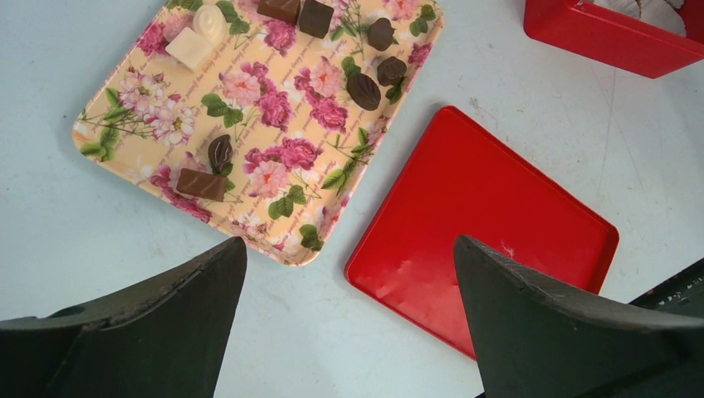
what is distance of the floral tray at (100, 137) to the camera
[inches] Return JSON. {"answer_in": 11.1}
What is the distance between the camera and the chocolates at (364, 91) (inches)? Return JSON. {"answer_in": 13.0}
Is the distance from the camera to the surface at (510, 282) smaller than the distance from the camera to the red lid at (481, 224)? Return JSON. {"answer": true}
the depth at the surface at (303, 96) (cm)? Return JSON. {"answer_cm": 32.5}
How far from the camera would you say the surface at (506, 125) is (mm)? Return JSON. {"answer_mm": 379}
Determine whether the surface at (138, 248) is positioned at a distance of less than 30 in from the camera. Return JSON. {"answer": true}
